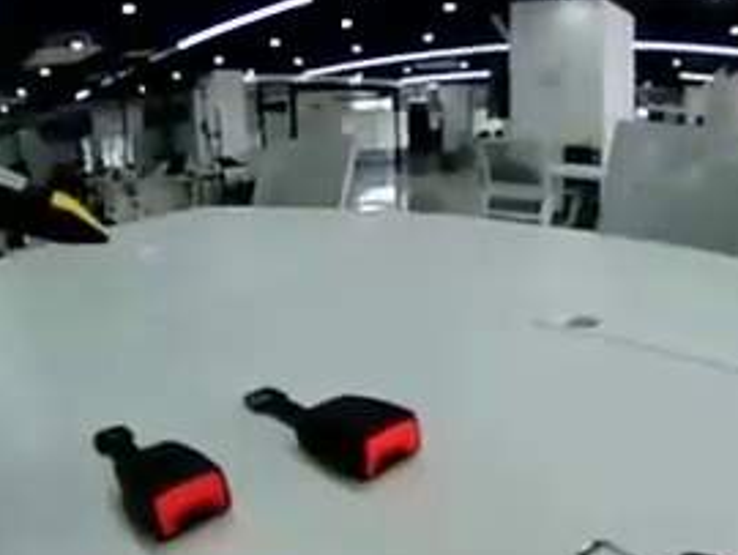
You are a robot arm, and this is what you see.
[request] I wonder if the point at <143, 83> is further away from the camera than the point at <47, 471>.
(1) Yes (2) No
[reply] 1
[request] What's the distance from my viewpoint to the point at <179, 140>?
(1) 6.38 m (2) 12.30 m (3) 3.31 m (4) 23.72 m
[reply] 1
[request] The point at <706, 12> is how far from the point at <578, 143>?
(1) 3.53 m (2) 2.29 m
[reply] 2
